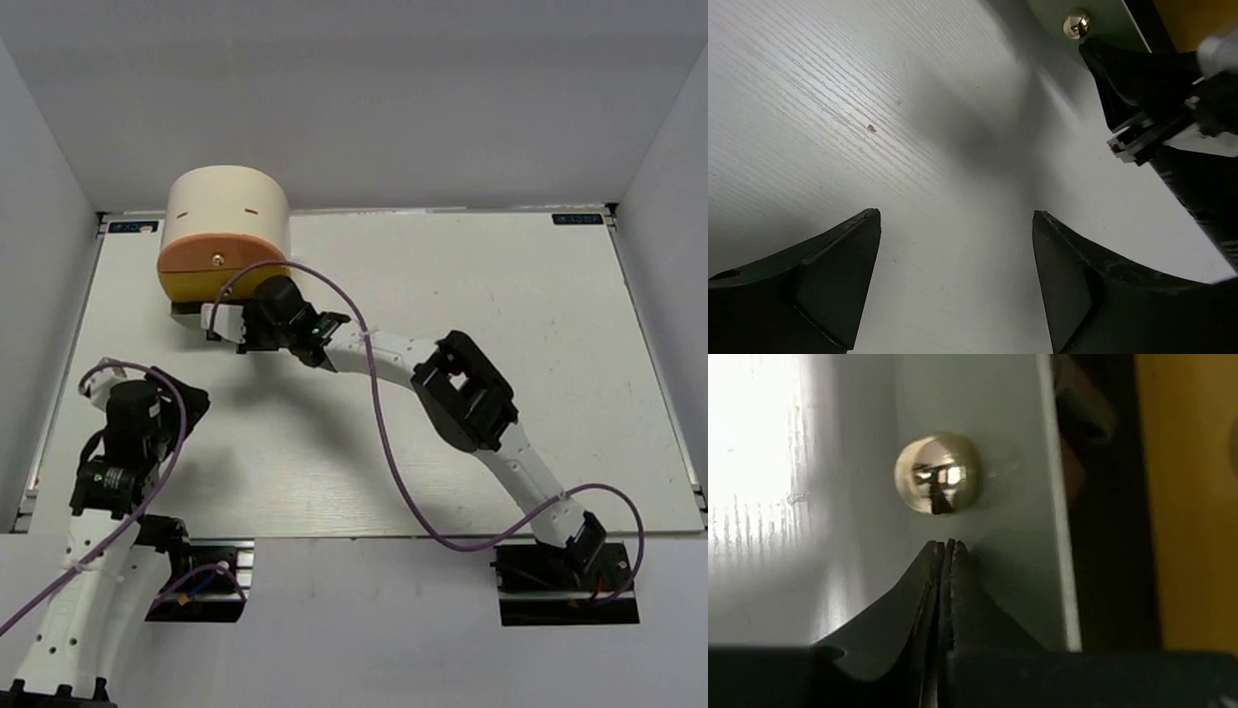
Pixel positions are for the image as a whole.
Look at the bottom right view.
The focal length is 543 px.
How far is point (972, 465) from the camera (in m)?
0.132
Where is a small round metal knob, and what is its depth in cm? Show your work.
Location: (940, 474)
Opposite edges: (938, 435), (938, 515)
Span in the image = 515 - 435 = 80 px
Real span ≈ 2.0 cm
Distance = focal length × real span / span in the image = 543 × 2.0 / 80 = 13.6 cm
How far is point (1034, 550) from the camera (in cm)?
11.0
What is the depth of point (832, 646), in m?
0.079
